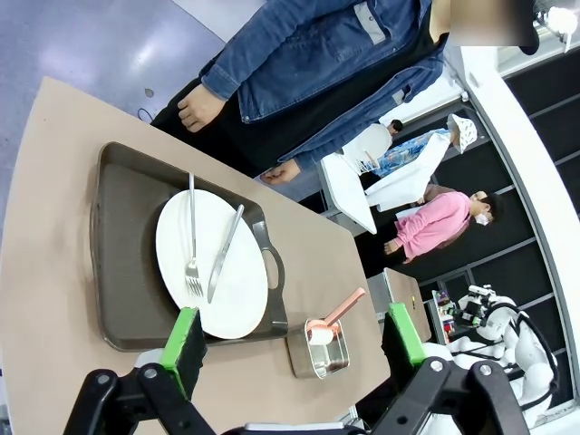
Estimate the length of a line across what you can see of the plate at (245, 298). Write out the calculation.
True size ~ 25.1 cm
Edge pixels: (182, 191), (240, 337)
Apparent size = sqrt((240 - 182)**2 + (337 - 191)**2) = 157 px
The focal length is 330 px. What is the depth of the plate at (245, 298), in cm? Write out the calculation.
Depth = focal length * true size / apparent size = 330 * 25.1 / 157 = 52.8 cm
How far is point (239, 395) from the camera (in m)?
0.47
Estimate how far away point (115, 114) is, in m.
0.46
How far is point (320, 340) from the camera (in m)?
0.68
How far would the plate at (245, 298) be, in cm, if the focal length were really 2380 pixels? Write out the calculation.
Depth = focal length * true size / apparent size = 2380 * 25.1 / 157 = 380.5 cm
